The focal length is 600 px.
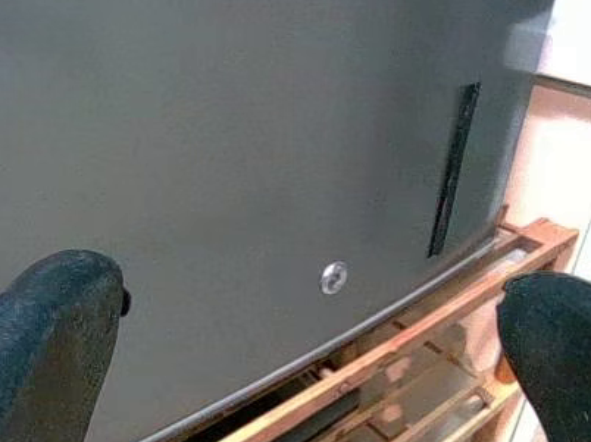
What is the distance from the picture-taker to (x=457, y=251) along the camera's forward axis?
439mm

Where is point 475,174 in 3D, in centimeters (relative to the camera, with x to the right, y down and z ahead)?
(12.2, -3.2, 41.1)

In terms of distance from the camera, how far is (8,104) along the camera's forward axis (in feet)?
0.603

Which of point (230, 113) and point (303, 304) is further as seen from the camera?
point (303, 304)

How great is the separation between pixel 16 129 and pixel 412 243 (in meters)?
0.261

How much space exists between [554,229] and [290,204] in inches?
13.01

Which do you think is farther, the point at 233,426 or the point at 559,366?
the point at 233,426

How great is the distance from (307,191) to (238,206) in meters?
0.043

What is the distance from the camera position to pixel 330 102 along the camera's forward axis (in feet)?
0.919

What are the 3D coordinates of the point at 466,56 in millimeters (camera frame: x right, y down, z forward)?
(98, -94, 347)

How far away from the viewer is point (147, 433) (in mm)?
288

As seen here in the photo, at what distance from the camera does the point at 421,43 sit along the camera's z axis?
312 mm

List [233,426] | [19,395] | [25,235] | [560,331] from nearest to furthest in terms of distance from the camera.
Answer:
[19,395]
[560,331]
[25,235]
[233,426]

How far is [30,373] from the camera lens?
0.063m

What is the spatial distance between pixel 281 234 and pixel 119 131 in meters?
0.107

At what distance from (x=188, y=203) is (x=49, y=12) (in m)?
0.093

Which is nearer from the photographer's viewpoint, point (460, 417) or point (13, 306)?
point (13, 306)

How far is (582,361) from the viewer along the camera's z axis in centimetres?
8.1

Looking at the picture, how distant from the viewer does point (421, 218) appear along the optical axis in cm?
38.3

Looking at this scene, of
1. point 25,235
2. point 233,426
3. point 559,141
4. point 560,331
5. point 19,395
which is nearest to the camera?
point 19,395

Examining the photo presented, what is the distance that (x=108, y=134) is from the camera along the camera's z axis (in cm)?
21.0

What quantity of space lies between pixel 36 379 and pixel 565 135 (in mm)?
524

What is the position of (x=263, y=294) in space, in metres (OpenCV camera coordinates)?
(-0.016, 0.038, 0.305)
